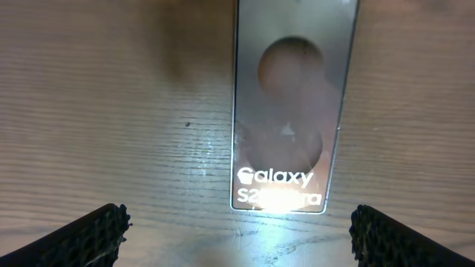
Along the approach axis only, how far from the fingertips to the phone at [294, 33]? Measured along the approach axis, the fingertips are short of the phone by 107mm.
Sideways, where's the phone compared to the fingertips? Relative to the jaws, the side-to-side position of the phone is 38mm right.
What's the image-vertical offset of the phone from the gripper's line in the wrist camera? Looking through the wrist camera, the vertical separation between the gripper's forward line and the phone is 62mm up.
